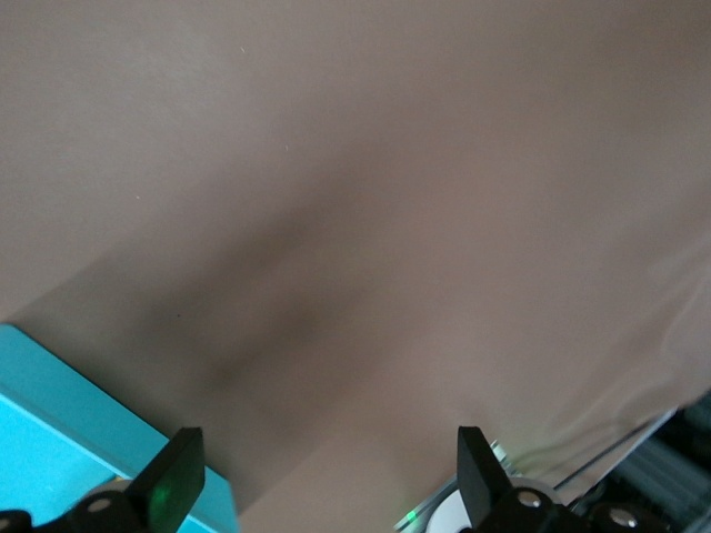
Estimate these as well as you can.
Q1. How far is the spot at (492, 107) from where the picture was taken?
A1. 0.489 m

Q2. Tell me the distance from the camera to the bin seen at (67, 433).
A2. 0.329 m

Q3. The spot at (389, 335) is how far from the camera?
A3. 0.531 m

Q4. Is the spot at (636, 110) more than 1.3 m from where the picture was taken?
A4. no

